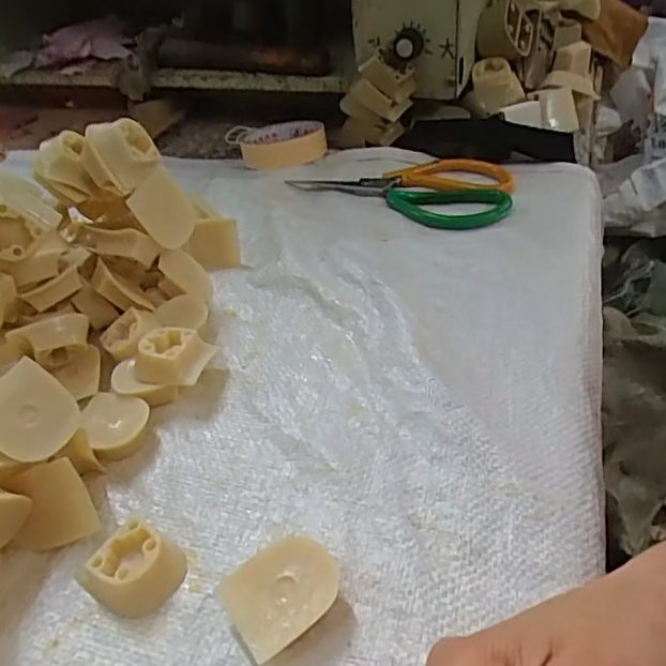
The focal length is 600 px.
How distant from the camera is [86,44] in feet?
2.462

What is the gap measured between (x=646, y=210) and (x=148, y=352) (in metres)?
1.066

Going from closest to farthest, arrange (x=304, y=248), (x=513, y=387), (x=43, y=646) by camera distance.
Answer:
(x=43, y=646)
(x=513, y=387)
(x=304, y=248)

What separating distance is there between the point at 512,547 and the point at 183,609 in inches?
5.85

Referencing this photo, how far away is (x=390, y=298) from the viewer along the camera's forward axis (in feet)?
1.286

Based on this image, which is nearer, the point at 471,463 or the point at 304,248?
the point at 471,463

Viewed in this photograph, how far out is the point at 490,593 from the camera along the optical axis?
0.256 meters

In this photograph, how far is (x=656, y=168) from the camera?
1.078 metres

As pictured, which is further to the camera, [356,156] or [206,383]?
[356,156]

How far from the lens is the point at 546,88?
59.0cm

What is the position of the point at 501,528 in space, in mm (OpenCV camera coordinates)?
(78, 90, 276)

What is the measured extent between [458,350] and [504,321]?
1.72 inches

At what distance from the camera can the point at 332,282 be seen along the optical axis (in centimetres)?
41.9

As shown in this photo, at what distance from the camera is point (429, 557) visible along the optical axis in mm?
269

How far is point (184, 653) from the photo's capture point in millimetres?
250

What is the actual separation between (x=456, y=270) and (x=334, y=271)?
0.287ft

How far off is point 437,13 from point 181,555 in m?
0.493

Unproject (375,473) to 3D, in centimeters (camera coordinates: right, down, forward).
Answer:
(2.2, 7.2, 30.4)

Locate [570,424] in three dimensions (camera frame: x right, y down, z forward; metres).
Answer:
(0.129, 0.050, 0.325)

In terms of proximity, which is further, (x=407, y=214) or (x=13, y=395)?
(x=407, y=214)

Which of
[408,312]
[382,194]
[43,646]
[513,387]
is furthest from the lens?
[382,194]

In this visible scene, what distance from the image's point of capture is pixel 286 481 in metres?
0.310

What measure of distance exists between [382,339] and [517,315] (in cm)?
9.3
